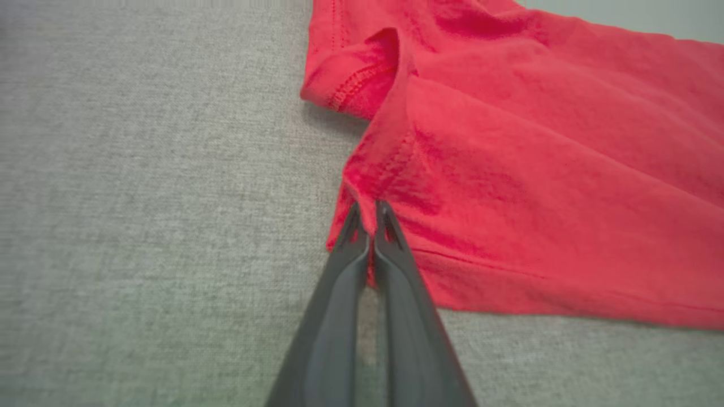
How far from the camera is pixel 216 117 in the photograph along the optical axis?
0.372 feet

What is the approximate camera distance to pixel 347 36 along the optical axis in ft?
0.452

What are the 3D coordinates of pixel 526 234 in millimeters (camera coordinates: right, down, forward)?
(64, 15, 105)

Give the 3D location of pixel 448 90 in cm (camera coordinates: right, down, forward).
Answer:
(3.9, -4.7, 12.3)

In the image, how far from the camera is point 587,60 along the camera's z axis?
19.0cm

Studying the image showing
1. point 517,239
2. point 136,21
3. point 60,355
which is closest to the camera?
point 60,355

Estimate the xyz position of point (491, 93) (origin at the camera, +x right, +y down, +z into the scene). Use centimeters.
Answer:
(6.8, -5.3, 14.2)

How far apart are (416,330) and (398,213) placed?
1.87 inches

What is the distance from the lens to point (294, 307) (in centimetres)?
8.2

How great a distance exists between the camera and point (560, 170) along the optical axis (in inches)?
4.49

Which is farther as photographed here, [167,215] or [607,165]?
[607,165]

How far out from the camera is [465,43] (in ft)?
0.540

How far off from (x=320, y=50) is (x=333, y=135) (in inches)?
1.85

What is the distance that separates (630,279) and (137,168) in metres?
0.190

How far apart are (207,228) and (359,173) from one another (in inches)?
2.16

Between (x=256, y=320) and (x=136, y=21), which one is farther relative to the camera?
(x=136, y=21)

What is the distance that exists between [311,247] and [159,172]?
0.062 metres

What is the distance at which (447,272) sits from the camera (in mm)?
95

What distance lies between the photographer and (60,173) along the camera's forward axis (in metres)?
0.092

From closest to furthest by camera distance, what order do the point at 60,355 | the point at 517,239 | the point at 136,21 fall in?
the point at 60,355
the point at 517,239
the point at 136,21

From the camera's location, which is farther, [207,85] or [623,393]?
[207,85]

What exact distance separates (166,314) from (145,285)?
0.038 feet

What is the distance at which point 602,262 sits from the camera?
0.343 feet
